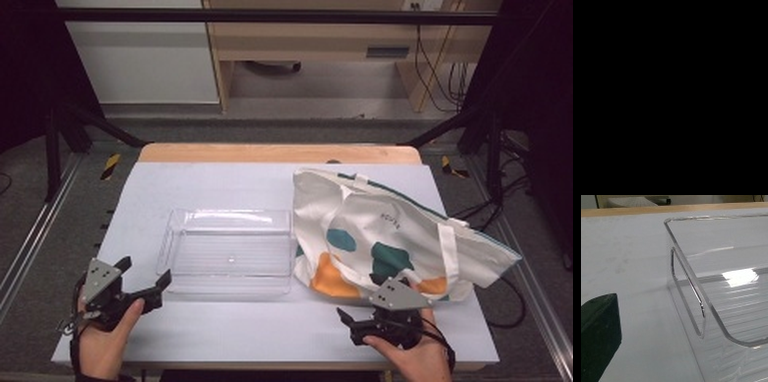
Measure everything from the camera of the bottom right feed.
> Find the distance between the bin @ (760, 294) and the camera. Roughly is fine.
25 cm
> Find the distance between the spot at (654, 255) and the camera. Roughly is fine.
31 cm
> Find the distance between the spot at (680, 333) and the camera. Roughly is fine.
20 cm
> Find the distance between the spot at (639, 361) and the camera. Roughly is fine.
18 cm
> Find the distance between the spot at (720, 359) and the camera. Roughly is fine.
12 cm
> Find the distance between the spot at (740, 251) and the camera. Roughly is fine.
32 cm
